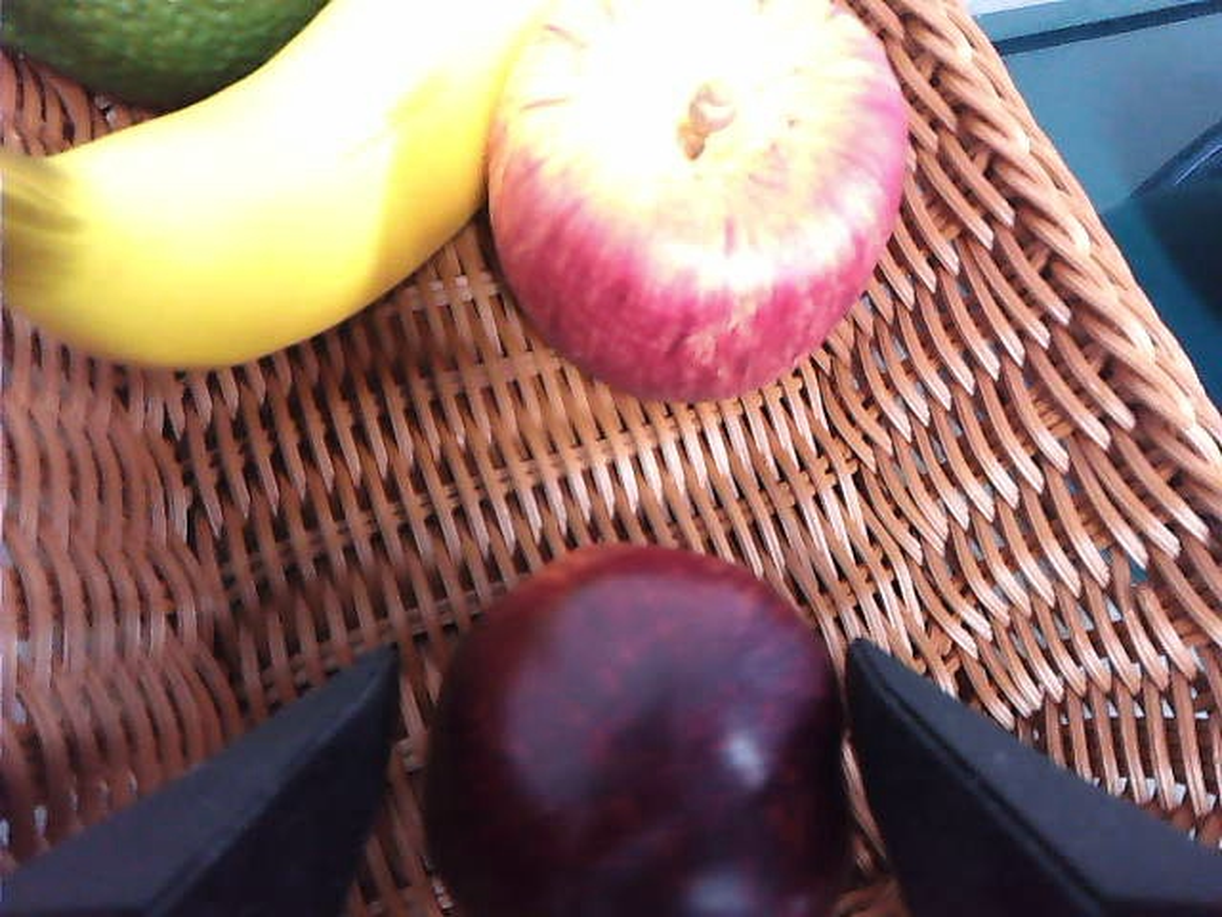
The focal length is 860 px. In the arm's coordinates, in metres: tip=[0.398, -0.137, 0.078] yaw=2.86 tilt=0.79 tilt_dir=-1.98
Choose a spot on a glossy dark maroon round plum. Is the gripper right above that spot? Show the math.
Glossy dark maroon round plum: at (640, 734)
Going straight down, the gripper lands at: (632, 668)
Offset right in the image ≈ -0.002 m
Offset up in the image ≈ -0.011 m
Image right, in the arm's axes = (cos(yaw), sin(yaw)) = (cos(2.86), sin(2.86)) = (-0.961, 0.278)
Image up, in the arm's axes = (-sin(yaw), cos(yaw)) = (-0.278, -0.961)
Move = offset right × image right + offset up × image up = -0.002 × (-0.961, 0.278) + (-0.011) × (-0.278, -0.961) = (0.005, 0.010) m
Goal = tip + move = (0.398, -0.137) + (0.005, 0.010) = (0.403, -0.127) m
Distance to move = √(0.005² + 0.010²) = 0.011 m
Lined up (within 0.02 m)? 0.011 < 0.02, so yes
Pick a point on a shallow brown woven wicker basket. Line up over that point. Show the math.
Shallow brown woven wicker basket: at (631, 497)
Going straight down, the gripper lands at: (632, 668)
Offset right in the image ≈ 0.005 m
Offset up in the image ≈ 0.042 m
Image right, in the arm's axes = (cos(yaw), sin(yaw)) = (cos(2.86), sin(2.86)) = (-0.961, 0.278)
Image up, in the arm's axes = (-sin(yaw), cos(yaw)) = (-0.278, -0.961)
Move = offset right × image right + offset up × image up = 0.005 × (-0.961, 0.278) + 0.042 × (-0.278, -0.961) = (-0.016, -0.039) m
Goal = tip + move = (0.398, -0.137) + (-0.016, -0.039) = (0.382, -0.176) m
Distance to move = √((-0.016)² + (-0.039)²) = 0.042 m
Already lined up (within 0.02 m)? 0.042 ≥ 0.02, so no
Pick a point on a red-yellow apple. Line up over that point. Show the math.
Red-yellow apple: at (697, 182)
Going straight down, the gripper lands at: (632, 668)
Offset right in the image ≈ 0.007 m
Offset up in the image ≈ 0.066 m
Image right, in the arm's axes = (cos(yaw), sin(yaw)) = (cos(2.86), sin(2.86)) = (-0.961, 0.278)
Image up, in the arm's axes = (-sin(yaw), cos(yaw)) = (-0.278, -0.961)
Move = offset right × image right + offset up × image up = 0.007 × (-0.961, 0.278) + 0.066 × (-0.278, -0.961) = (-0.025, -0.061) m
Goal = tip + move = (0.398, -0.137) + (-0.025, -0.061) = (0.373, -0.198) m
Distance to move = √((-0.025)² + (-0.061)²) = 0.066 m
Already lined up (within 0.02 m)? 0.066 ≥ 0.02, so no
